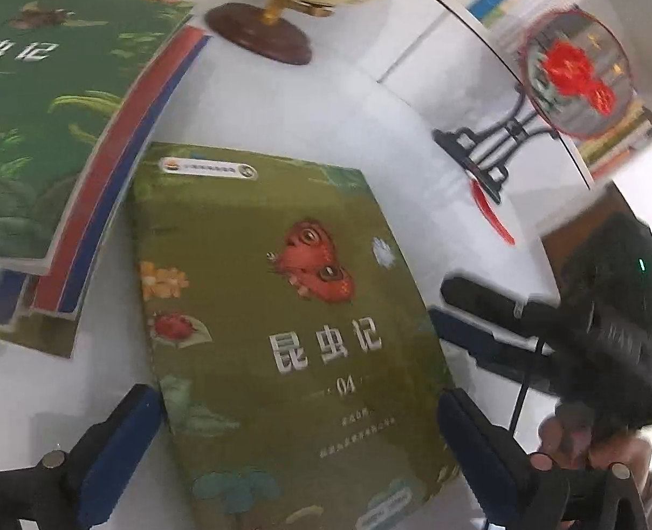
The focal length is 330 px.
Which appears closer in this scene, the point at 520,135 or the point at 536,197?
the point at 520,135

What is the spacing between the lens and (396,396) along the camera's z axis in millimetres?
167

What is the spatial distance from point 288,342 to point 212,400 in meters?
0.044

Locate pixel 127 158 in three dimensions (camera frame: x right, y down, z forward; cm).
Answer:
(-7.3, -4.2, 10.4)

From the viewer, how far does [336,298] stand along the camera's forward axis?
17.6 cm

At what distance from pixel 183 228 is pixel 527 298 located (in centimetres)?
42.7

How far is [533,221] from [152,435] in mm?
794

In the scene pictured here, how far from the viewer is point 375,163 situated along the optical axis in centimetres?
29.0

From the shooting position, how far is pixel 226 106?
21.2cm

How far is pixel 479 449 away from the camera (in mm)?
76

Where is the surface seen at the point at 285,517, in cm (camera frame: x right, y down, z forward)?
(-1.4, 10.0, 10.4)

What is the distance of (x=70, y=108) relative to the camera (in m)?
0.071

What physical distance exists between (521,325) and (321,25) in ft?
1.501

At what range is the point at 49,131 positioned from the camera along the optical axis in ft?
0.209

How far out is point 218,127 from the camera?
0.194 metres

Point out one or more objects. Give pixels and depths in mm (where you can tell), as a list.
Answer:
- round fan (565, 79)
- olive book (285, 355): 141 mm

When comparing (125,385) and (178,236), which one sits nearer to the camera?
(125,385)

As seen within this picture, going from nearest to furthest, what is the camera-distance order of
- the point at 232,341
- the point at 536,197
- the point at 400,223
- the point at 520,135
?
the point at 232,341
the point at 400,223
the point at 520,135
the point at 536,197
